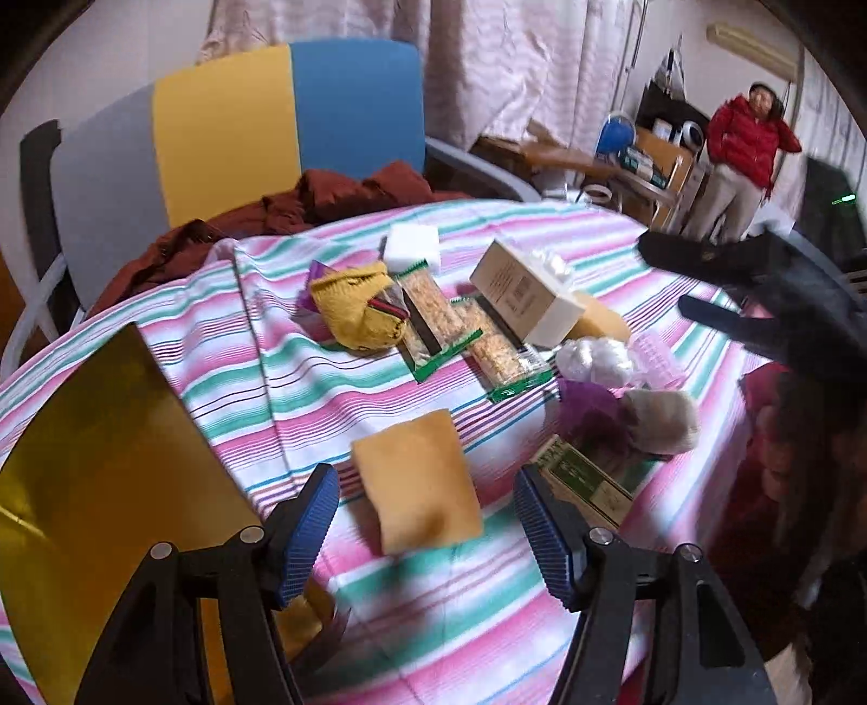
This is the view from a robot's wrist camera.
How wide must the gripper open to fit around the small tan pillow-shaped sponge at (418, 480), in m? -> That'd be about 0.053 m.
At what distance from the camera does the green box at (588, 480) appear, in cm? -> About 17.5 cm from the camera.
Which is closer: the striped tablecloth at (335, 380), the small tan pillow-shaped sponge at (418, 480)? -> The small tan pillow-shaped sponge is closer.
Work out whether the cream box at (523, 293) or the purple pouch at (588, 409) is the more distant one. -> That would be the cream box.
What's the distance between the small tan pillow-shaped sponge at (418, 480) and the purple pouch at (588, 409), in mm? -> 133 mm or so.
